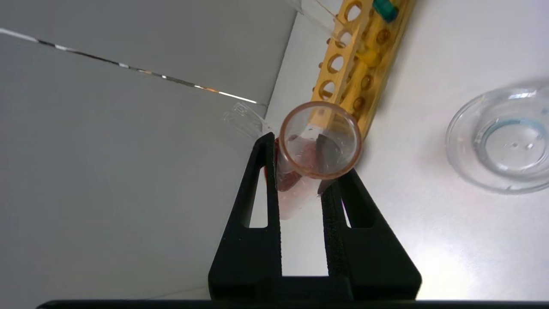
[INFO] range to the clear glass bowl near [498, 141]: 265 mm
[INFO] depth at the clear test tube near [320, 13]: 453 mm
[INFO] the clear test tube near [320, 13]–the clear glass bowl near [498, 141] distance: 320 mm
